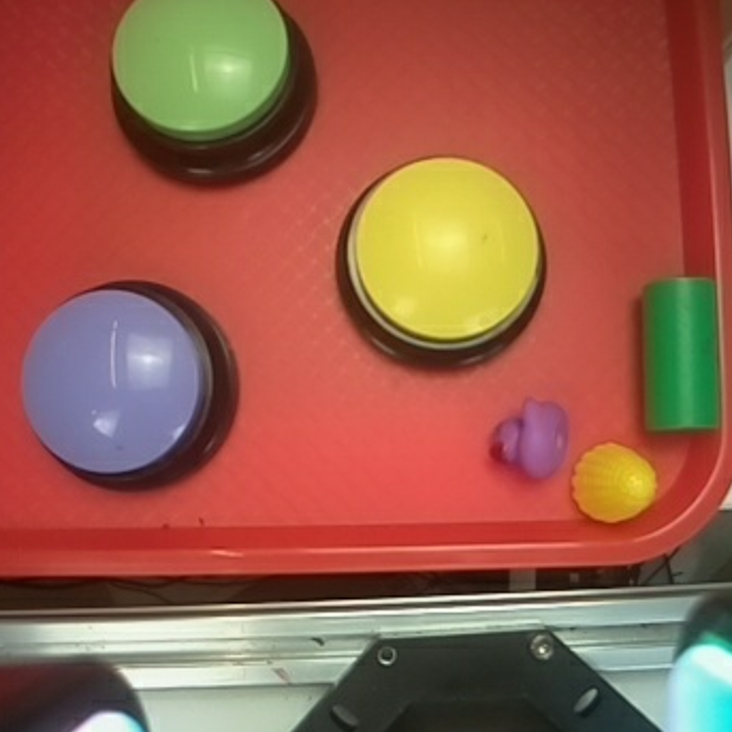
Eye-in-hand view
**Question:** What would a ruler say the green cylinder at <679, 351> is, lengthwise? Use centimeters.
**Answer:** 6.2

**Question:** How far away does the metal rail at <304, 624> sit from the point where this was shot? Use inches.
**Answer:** 11.4

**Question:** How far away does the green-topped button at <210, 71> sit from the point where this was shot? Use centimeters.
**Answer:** 27.1

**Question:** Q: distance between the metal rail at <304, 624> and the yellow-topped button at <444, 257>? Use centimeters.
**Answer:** 15.8

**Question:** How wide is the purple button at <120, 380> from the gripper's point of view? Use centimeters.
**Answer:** 7.3

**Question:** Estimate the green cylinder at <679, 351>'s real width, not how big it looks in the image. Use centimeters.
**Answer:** 2.8

